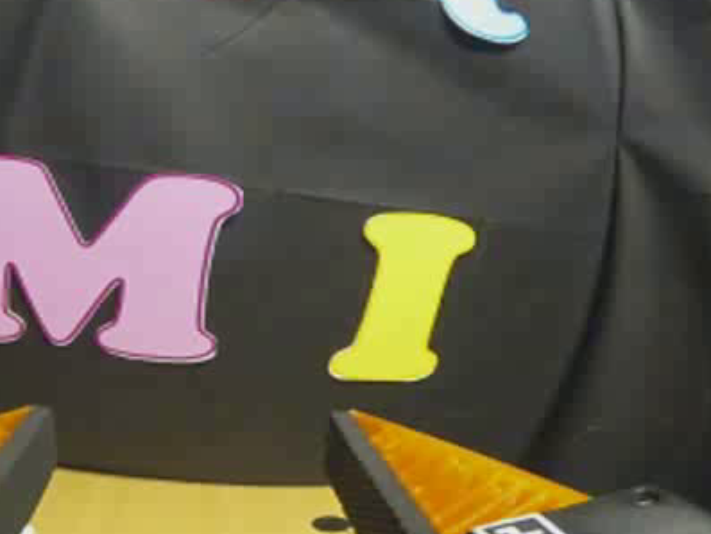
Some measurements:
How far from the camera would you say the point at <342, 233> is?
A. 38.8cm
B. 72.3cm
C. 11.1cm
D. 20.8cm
B. 72.3cm
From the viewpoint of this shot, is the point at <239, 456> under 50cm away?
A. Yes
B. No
B. No
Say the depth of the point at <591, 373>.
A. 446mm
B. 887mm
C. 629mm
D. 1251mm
B. 887mm
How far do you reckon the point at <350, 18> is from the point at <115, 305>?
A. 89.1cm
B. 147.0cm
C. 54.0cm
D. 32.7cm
C. 54.0cm
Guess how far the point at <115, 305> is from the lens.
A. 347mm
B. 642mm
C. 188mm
B. 642mm
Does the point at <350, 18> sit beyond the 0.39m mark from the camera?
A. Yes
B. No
A. Yes
